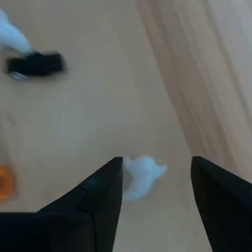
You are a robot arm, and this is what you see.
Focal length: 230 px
For the fingers to point straight at the white ghost near 143,174, how much horizontal and vertical travel is needed?
(a) 0.2 inches left; 1.1 inches down (b) 0.2 inches left; 1.1 inches up
Answer:
a
In gripper-forward terms, how far away is the white ghost near 143,174 from the tips?
(a) 1.4 inches (b) 0.8 inches (c) 2.6 inches (d) 0.4 inches
Answer:
a
